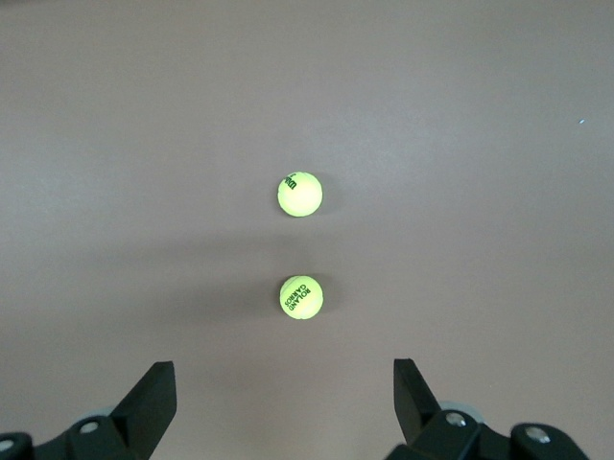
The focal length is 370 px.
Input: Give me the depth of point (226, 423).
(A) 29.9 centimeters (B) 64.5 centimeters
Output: B
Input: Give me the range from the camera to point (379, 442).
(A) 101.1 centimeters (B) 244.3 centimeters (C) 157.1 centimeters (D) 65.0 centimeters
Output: D
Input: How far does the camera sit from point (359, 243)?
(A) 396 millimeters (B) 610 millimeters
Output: B
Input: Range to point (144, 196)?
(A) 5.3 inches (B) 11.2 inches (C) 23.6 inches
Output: C
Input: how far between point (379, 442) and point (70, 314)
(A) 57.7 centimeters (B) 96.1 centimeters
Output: A
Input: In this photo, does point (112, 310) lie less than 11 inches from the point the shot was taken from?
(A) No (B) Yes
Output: A
